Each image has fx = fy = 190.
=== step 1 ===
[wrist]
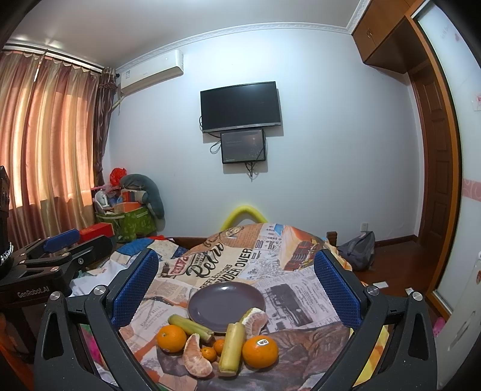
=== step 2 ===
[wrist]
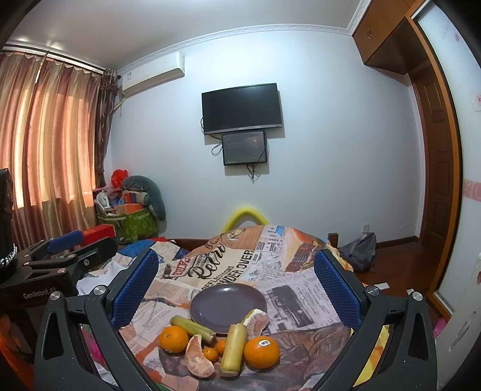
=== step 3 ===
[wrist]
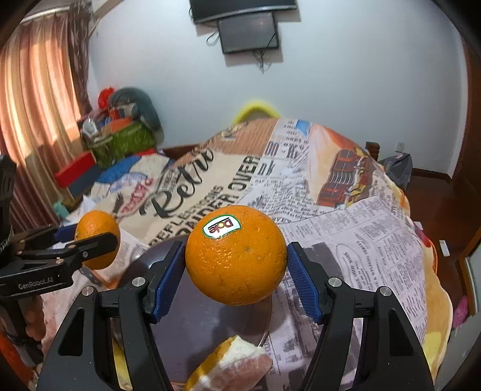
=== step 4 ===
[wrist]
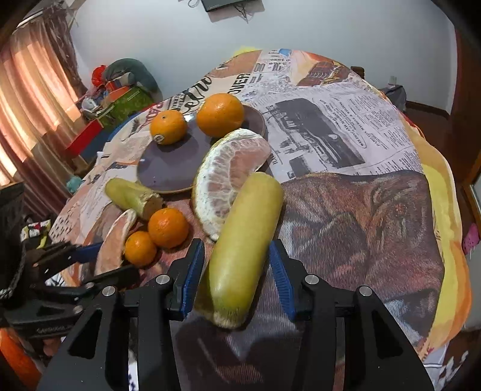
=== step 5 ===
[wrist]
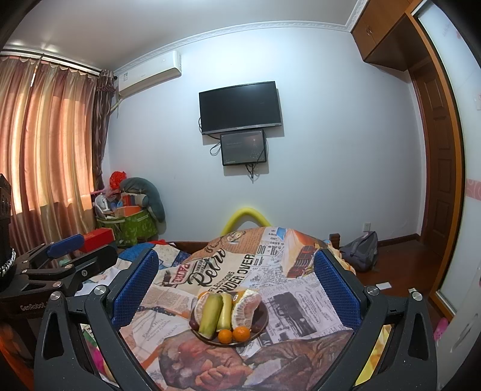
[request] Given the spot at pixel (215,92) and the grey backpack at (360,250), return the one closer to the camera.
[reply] the grey backpack at (360,250)
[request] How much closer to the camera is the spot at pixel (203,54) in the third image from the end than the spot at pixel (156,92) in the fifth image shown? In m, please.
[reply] 0.63 m
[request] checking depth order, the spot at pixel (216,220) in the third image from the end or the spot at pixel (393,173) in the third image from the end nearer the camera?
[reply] the spot at pixel (216,220) in the third image from the end
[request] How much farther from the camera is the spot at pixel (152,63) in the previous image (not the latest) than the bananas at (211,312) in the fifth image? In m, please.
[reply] 0.87 m
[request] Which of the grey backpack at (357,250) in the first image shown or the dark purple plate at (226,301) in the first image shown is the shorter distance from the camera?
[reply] the dark purple plate
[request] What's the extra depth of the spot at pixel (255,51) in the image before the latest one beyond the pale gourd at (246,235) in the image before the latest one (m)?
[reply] ~0.41 m
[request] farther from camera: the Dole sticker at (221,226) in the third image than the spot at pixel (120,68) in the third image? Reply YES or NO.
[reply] NO
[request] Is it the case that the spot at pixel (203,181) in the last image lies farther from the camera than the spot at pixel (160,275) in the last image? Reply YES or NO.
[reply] YES
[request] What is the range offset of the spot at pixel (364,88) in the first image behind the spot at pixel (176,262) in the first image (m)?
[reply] ~0.66 m
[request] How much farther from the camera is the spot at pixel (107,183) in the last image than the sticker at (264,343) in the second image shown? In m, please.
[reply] 1.69 m
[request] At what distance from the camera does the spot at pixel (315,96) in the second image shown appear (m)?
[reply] ~1.46 m
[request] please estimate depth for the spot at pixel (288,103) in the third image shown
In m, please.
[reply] ~1.19 m
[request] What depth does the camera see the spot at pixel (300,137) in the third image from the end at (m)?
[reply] ~0.49 m
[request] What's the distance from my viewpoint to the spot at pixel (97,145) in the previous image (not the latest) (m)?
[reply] ~0.89 m
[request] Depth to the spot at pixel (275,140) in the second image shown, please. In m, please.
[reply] ~1.61 m
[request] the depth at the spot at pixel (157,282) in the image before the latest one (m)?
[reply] ~0.07 m
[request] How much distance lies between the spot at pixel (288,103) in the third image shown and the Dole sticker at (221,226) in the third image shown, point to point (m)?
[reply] ~1.36 m
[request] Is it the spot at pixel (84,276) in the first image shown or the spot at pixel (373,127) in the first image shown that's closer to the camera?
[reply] the spot at pixel (84,276) in the first image shown
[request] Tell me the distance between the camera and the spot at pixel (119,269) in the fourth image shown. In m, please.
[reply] ~0.12 m
